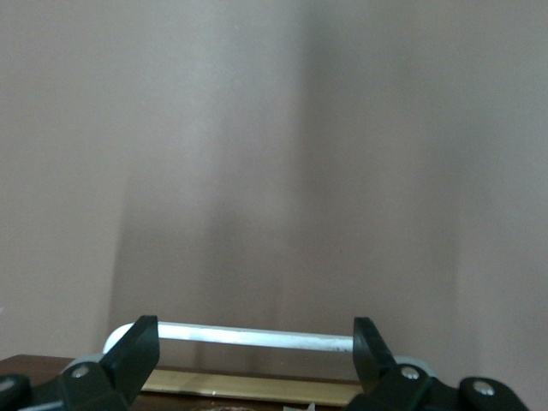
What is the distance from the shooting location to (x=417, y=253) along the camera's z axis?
1.125 ft

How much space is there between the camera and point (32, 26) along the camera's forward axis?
1.204 ft

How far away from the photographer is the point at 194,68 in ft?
1.189

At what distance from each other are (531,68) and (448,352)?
0.320 m

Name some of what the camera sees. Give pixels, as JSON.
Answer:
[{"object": "handle", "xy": [258, 336]}]

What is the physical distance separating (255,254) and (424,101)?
24.6cm

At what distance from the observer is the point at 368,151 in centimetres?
35.3

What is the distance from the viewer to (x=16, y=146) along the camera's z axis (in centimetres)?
35.4

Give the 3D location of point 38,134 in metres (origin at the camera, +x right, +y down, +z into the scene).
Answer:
(-0.258, -0.081, 0.355)

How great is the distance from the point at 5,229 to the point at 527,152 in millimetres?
560

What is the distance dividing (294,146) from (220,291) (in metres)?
0.169

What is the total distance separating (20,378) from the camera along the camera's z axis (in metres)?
0.101

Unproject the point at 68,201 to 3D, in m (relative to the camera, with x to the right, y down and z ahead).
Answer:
(-0.220, -0.008, 0.348)

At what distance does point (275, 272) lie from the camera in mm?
341

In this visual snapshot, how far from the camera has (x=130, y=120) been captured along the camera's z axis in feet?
1.170

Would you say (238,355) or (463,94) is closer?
(238,355)

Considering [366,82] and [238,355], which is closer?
[238,355]
